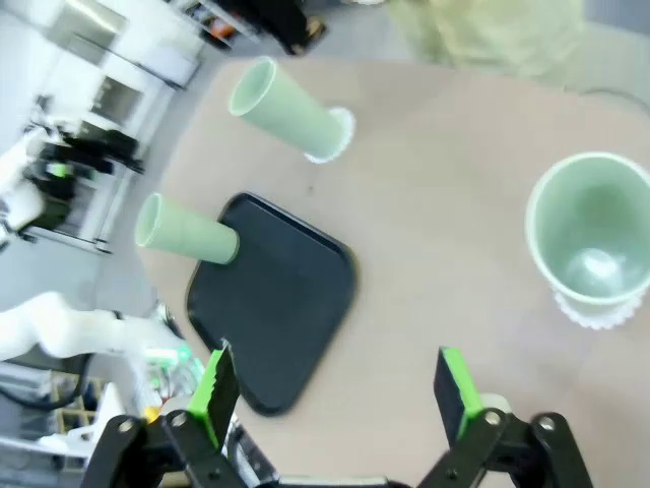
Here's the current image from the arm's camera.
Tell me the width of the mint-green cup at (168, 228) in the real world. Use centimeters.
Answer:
6.9 centimeters
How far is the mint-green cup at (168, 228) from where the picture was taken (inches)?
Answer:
20.0 inches
